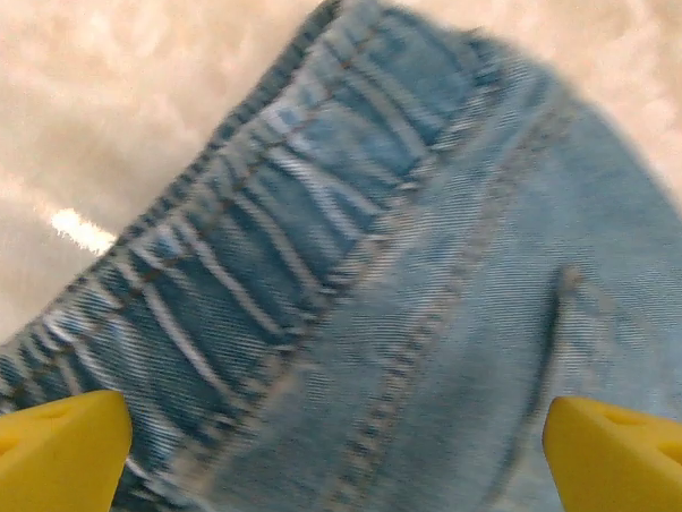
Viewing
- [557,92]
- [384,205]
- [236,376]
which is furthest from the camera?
[557,92]

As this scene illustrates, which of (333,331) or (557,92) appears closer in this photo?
(333,331)

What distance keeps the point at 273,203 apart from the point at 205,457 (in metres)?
0.085

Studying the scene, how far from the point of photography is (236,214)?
149 mm

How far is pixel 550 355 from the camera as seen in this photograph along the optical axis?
19.6cm

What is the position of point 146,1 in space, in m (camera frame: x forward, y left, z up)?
(0.153, 0.068, 0.089)

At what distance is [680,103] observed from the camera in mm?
244

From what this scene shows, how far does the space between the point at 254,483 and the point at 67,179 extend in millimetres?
117

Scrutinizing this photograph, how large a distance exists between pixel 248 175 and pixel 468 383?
0.117m

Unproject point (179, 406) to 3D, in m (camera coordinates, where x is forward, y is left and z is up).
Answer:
(0.136, 0.050, -0.046)

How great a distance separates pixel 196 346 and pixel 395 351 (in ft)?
0.236

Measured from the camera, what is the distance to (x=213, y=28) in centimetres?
16.0

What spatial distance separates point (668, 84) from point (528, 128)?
10.9 centimetres

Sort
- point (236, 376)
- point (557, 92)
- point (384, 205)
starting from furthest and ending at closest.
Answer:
point (557, 92), point (384, 205), point (236, 376)

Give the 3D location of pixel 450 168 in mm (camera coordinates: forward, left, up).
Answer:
(182, -45, 36)

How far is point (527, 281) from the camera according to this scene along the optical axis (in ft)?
0.635

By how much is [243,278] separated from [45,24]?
105 millimetres

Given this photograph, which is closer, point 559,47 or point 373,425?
point 373,425

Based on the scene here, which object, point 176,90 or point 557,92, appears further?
point 557,92

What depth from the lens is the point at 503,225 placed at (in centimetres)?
19.0

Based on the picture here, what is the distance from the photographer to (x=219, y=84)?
0.527 ft

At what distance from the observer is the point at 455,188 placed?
0.182m

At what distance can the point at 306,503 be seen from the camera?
0.499ft
